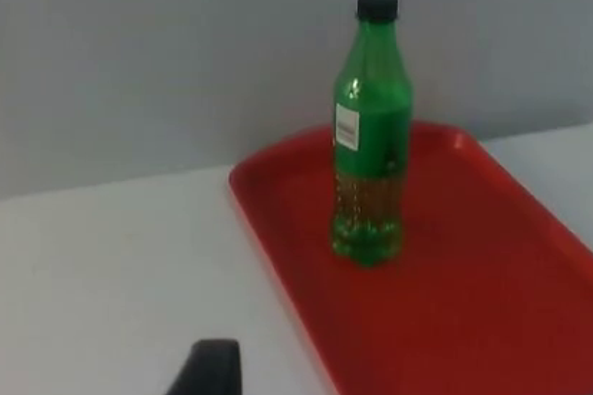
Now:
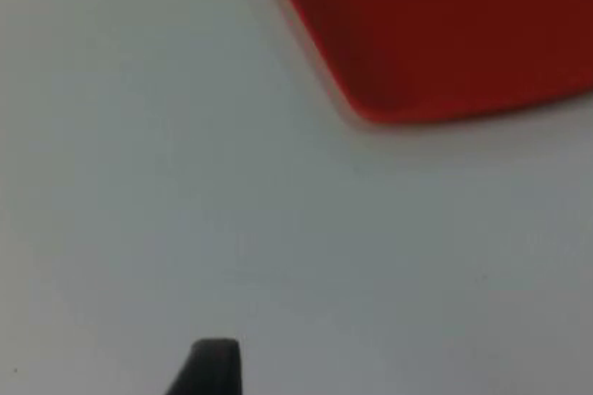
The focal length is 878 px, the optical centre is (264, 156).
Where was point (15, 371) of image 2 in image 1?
out of view
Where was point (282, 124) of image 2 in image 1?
out of view
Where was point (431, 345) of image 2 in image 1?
out of view
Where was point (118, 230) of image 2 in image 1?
out of view
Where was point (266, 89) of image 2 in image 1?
out of view
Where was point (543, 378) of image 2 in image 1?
out of view
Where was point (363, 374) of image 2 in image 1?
out of view
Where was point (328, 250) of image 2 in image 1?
out of view
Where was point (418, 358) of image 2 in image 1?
out of view
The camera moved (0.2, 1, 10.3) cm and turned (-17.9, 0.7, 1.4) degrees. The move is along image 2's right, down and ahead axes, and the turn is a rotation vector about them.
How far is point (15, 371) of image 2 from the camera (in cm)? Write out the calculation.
Same point in image 1: out of view, so can't triangulate
Estimated depth ≈ 42.5 cm
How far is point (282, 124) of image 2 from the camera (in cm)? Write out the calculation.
Same point in image 1: out of view, so can't triangulate
Estimated depth ≈ 52.3 cm
